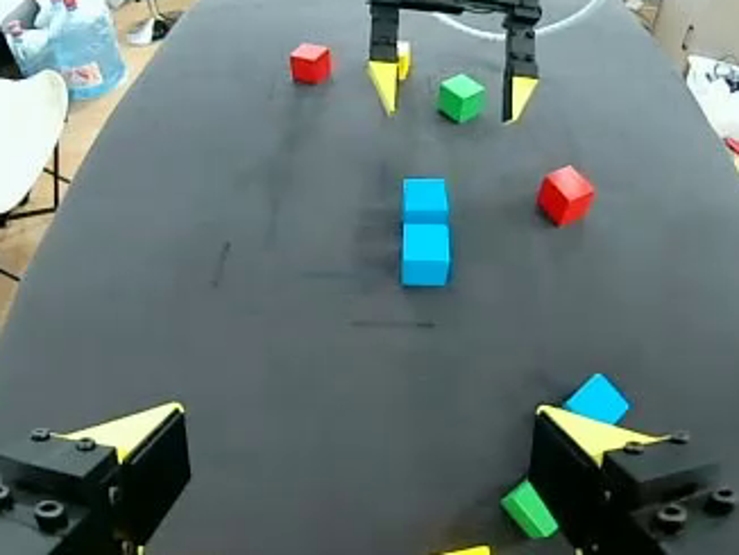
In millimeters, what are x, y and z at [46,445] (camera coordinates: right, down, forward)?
(-57, 32, 68)

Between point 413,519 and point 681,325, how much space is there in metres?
0.236

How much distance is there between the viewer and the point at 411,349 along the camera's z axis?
30.3 centimetres

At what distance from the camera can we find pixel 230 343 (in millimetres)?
306

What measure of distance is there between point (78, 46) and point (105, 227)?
1.746m

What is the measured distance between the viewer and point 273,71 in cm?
48.1

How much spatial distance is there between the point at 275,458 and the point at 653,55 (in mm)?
643

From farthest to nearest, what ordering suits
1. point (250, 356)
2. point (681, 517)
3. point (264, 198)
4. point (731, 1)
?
1. point (731, 1)
2. point (264, 198)
3. point (250, 356)
4. point (681, 517)

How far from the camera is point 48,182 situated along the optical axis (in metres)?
1.381

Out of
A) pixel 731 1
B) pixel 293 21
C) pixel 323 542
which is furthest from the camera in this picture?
pixel 731 1

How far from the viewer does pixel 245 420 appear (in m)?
0.277

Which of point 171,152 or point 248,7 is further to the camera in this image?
point 248,7

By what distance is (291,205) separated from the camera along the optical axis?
37.1 cm

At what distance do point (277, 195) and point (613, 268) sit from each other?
27.1 cm

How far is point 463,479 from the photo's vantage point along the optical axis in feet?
0.837

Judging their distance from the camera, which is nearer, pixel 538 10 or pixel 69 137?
pixel 538 10

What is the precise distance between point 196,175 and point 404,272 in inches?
8.26

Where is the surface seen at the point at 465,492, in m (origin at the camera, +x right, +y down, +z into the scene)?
(0.055, 0.124, 0.251)

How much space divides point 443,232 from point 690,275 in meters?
0.214

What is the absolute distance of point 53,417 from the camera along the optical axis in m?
0.269

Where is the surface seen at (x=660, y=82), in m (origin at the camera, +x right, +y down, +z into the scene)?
(0.362, -0.231, 0.472)

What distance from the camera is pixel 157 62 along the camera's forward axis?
20.00 inches

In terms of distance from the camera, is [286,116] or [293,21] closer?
[286,116]
